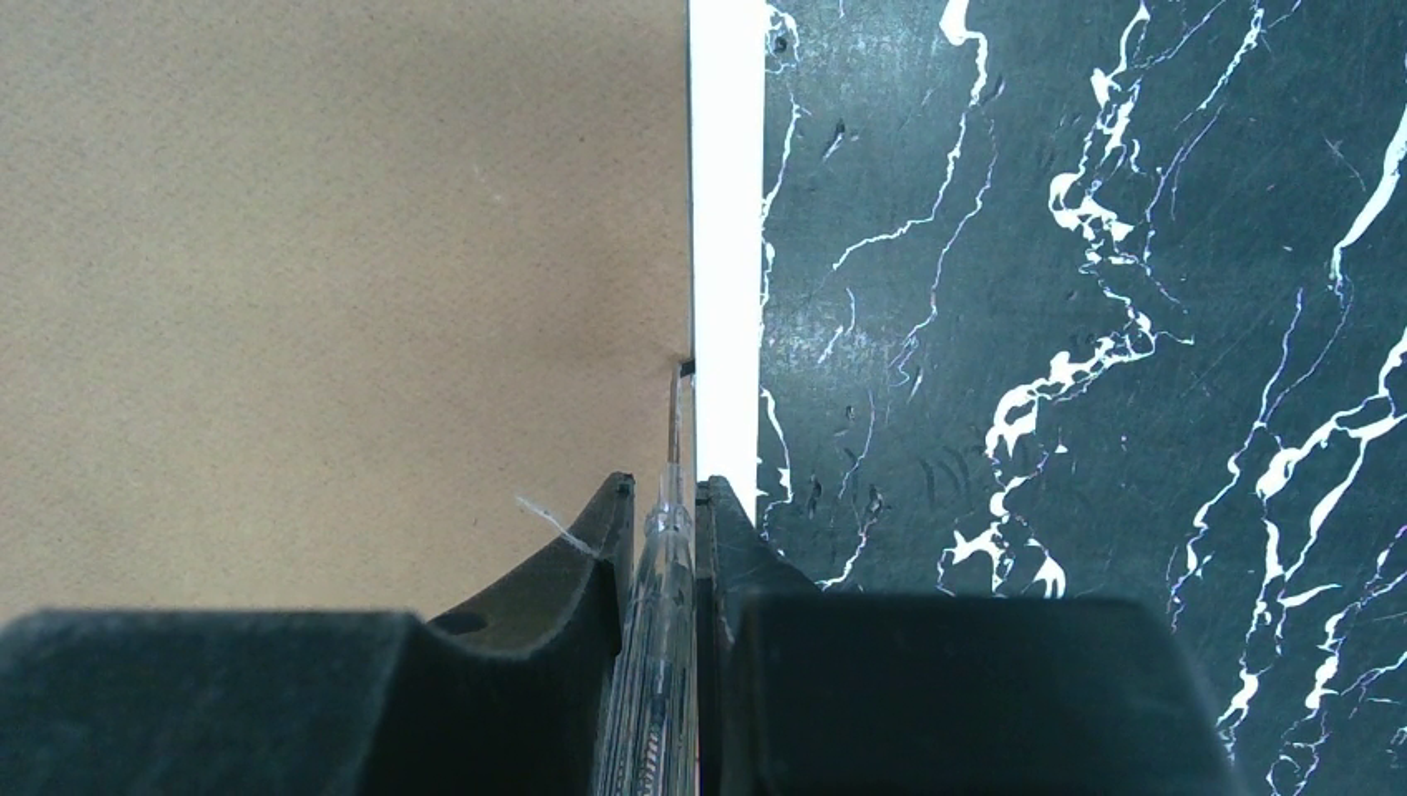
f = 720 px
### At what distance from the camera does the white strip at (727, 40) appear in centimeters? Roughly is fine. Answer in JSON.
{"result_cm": 19}

